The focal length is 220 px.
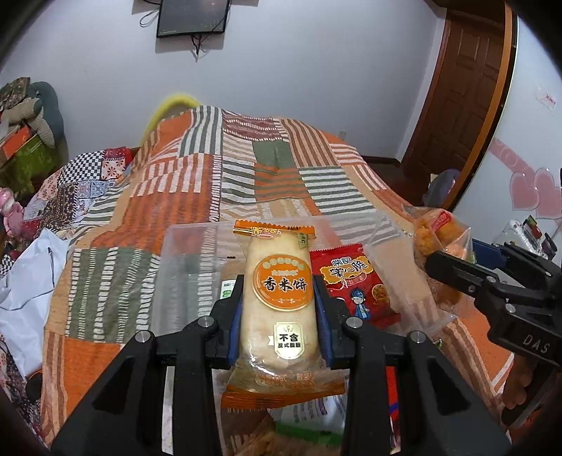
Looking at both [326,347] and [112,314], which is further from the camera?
[112,314]

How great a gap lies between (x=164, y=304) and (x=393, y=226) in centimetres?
38.4

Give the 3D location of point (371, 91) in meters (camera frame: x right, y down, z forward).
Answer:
(0.753, -1.140, 1.439)

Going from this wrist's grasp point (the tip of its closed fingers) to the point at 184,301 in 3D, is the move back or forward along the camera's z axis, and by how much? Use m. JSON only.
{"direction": "forward", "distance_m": 0.075}

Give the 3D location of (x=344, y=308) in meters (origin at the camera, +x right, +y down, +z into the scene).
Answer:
(0.027, 0.036, 0.086)

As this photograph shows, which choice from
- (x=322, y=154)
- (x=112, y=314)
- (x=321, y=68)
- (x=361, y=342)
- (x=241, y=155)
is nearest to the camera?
(x=361, y=342)

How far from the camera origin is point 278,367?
0.235ft

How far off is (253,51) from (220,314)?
1459 mm

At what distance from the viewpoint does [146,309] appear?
0.590ft

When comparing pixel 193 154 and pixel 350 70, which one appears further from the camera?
pixel 350 70

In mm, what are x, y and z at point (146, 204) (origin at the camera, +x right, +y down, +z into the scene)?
(-245, -41, 336)

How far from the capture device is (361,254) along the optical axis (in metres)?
0.255

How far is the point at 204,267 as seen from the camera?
245 mm

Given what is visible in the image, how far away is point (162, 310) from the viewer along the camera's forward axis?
185 mm

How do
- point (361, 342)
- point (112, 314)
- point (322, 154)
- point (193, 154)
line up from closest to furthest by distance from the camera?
point (361, 342), point (112, 314), point (193, 154), point (322, 154)

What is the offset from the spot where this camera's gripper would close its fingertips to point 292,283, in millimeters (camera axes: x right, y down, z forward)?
(5, -9, -33)

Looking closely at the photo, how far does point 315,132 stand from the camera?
64.0 cm

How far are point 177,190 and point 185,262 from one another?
0.198 m

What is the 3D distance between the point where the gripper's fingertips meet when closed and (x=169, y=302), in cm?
14.3

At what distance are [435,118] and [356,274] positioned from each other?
215.7 centimetres

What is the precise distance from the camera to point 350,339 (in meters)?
0.071

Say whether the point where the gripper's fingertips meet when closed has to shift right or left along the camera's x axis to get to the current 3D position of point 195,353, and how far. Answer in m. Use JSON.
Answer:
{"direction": "left", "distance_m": 0.028}

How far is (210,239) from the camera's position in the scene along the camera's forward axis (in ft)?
0.680

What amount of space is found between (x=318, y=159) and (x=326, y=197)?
156 millimetres

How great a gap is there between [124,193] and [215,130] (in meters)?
0.270

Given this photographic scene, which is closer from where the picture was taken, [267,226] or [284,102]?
[267,226]

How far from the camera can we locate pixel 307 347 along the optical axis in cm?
7.8
